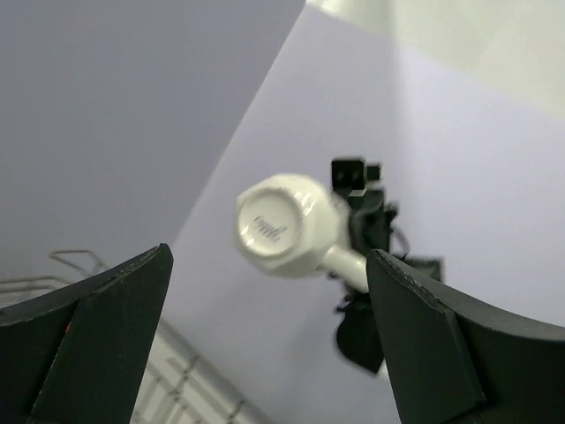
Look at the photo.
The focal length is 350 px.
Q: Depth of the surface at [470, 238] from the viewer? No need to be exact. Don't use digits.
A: Twenty-six inches
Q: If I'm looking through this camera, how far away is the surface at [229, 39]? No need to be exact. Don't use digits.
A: Twenty-six inches
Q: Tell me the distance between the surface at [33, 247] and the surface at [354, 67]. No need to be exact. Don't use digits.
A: Twenty-eight inches
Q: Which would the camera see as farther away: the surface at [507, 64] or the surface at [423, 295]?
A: The surface at [507, 64]
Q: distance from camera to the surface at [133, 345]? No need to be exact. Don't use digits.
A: Four inches
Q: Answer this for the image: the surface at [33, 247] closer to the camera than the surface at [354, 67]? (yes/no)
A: Yes
